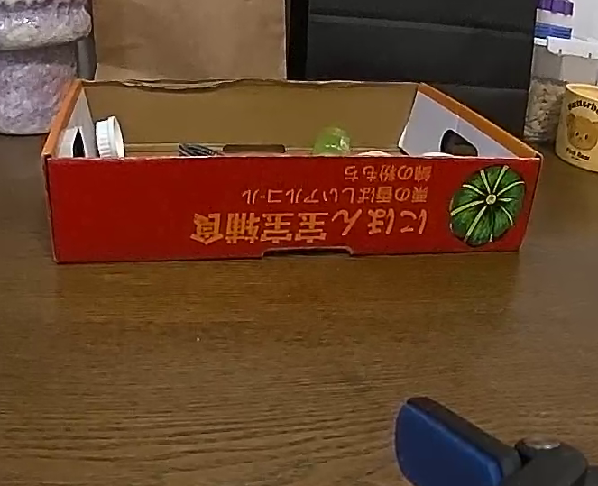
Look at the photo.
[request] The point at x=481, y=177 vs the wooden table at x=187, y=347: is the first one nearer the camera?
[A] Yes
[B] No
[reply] [B]
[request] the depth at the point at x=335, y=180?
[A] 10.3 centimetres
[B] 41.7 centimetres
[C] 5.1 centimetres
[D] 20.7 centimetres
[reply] [B]
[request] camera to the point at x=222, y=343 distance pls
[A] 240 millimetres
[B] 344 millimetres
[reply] [B]
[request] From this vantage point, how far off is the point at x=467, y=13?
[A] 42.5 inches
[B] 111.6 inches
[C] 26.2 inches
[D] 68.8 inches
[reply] [C]
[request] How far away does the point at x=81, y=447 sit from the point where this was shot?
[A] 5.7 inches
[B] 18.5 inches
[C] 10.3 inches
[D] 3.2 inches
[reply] [C]
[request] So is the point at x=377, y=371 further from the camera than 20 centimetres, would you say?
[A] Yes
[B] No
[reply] [A]
